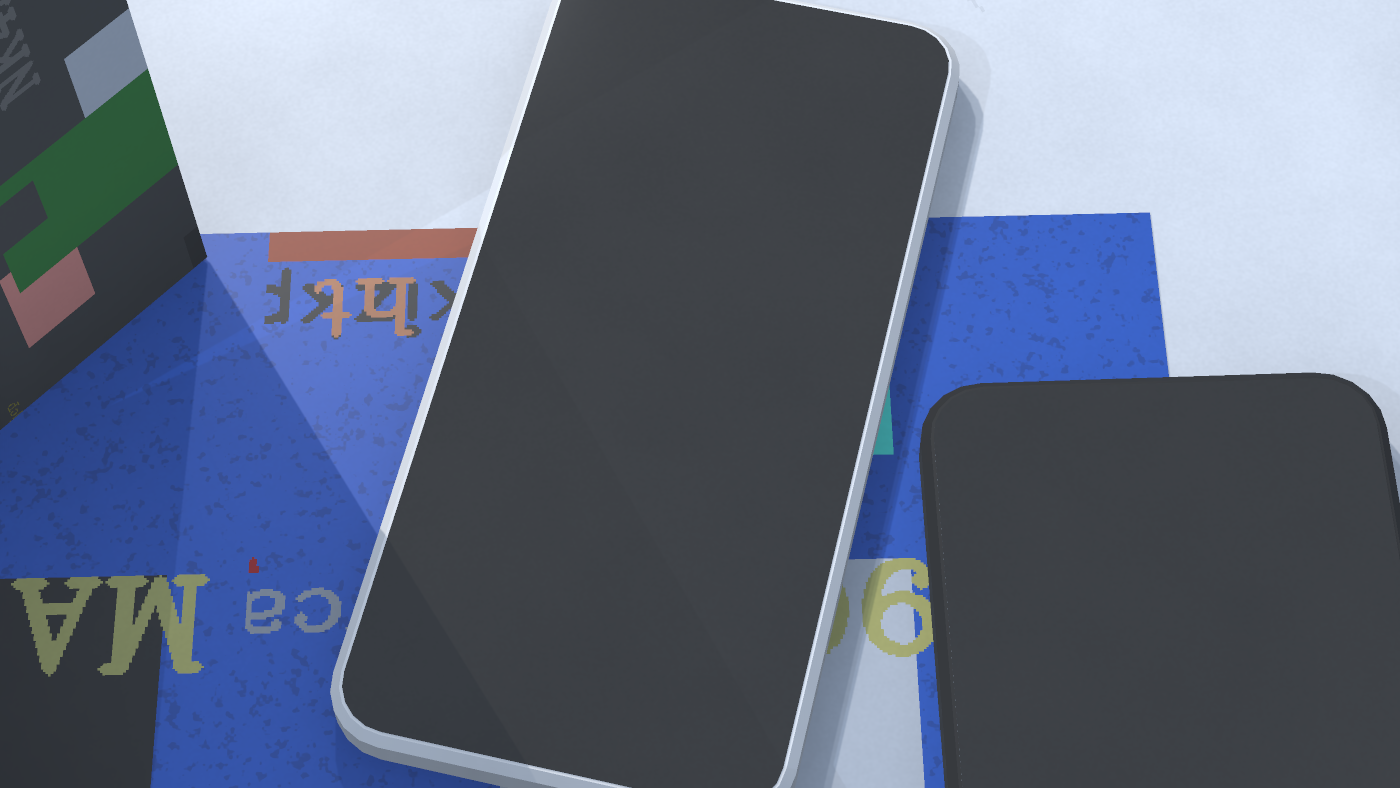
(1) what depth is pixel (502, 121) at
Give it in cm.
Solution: 48.5 centimeters.
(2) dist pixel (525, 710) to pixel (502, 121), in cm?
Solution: 11.4 centimeters.
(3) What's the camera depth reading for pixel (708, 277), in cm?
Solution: 46.0 centimeters.
